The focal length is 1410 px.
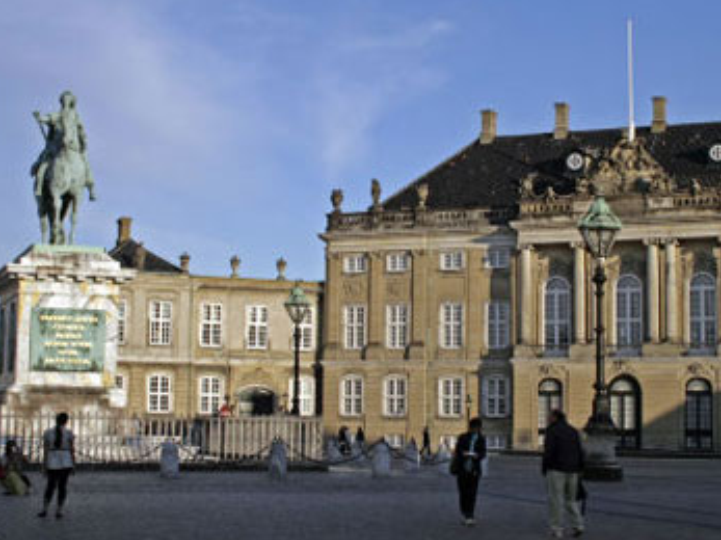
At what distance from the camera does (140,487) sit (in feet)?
92.6

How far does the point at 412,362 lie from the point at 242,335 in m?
11.4

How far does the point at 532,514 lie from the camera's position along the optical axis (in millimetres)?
22881

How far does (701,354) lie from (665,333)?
194 cm

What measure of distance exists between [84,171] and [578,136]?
4636 centimetres

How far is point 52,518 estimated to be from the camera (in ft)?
66.6

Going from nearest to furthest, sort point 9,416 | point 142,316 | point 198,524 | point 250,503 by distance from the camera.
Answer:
point 198,524 → point 250,503 → point 9,416 → point 142,316

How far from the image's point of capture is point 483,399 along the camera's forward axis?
7123 cm

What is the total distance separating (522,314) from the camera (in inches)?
2737

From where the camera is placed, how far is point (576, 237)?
67888 mm

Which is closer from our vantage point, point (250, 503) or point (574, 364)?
point (250, 503)

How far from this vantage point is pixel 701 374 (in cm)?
6531

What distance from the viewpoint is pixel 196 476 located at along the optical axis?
33010mm

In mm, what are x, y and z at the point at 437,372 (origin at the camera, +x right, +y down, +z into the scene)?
(3941, 5264, 72215)

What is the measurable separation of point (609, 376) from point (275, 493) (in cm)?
4218

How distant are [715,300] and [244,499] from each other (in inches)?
1763

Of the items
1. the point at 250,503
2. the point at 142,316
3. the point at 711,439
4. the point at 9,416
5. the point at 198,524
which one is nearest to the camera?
the point at 198,524

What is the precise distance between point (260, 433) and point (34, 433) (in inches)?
405

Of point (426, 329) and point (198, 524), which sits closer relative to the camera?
point (198, 524)

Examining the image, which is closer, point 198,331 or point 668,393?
point 668,393

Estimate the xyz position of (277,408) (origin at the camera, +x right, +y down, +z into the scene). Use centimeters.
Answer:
(-460, 767, 7874)

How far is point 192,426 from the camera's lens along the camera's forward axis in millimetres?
43321

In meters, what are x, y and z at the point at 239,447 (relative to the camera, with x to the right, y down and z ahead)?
(-3.34, 4.93, 39.47)
